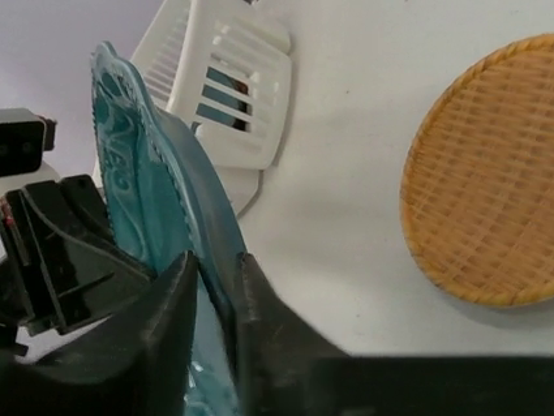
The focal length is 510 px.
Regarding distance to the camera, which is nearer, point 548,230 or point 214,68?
point 548,230

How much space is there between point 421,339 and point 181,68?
14.22 inches

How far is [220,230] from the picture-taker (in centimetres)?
14.9

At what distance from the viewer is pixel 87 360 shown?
0.070 metres

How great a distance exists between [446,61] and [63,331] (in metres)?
0.364

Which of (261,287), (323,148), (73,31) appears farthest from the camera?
(73,31)

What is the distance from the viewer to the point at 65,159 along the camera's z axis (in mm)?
872

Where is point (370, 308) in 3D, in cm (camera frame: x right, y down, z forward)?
(7.8, 8.4, 43.5)

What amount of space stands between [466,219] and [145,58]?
630 millimetres

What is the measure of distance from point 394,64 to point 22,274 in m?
0.376

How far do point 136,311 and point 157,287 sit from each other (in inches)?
0.58

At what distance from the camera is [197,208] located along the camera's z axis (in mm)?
146

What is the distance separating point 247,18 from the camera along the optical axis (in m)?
0.646

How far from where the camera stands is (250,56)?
0.633 meters

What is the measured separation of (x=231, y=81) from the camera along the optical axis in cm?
61.1

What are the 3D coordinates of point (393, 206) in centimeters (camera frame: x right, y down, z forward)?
(9.8, -0.1, 44.5)

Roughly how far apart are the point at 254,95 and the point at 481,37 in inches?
11.46

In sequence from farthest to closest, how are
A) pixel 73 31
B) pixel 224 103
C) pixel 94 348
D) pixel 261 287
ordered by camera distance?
pixel 73 31 → pixel 224 103 → pixel 261 287 → pixel 94 348

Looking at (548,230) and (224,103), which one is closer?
(548,230)

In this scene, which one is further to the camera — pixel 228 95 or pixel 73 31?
pixel 73 31

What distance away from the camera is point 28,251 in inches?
12.43

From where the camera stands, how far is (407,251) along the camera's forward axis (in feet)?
1.370

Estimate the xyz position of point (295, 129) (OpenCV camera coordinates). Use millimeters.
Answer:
(21, -96, 632)
